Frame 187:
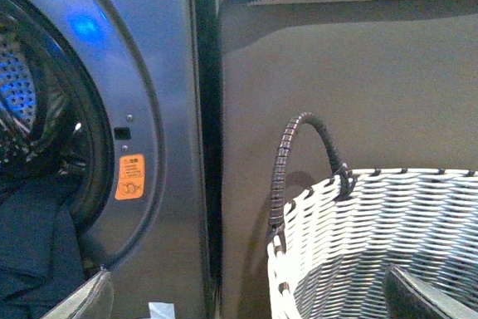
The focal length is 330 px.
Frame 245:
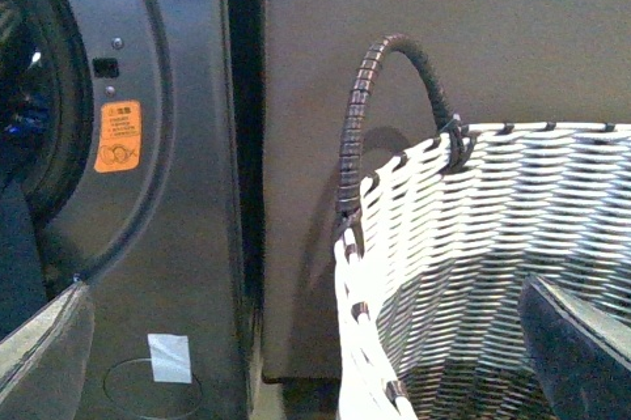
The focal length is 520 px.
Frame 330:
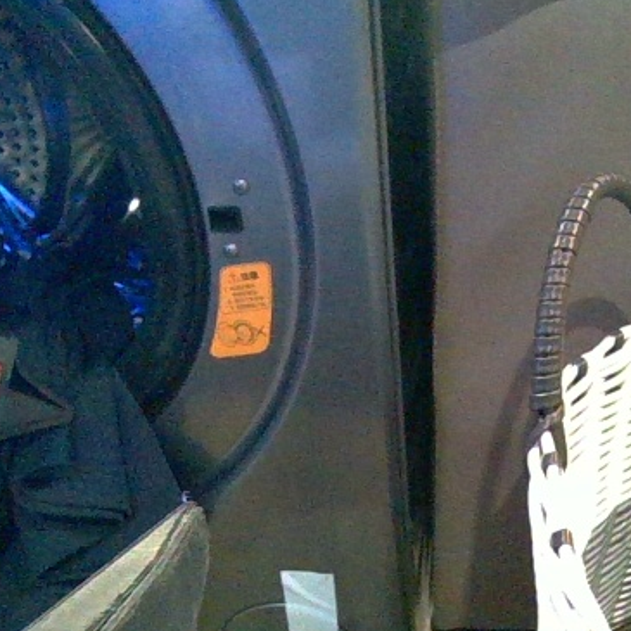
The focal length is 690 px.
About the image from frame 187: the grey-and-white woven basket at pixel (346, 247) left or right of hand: Right.
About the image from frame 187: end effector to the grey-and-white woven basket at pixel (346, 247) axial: 26.1cm.
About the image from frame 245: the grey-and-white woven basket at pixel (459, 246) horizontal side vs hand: Right.
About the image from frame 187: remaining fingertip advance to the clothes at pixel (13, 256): 26.8cm.
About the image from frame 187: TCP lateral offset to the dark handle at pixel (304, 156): 10.6cm to the right.
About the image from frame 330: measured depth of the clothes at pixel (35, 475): 43.6cm.
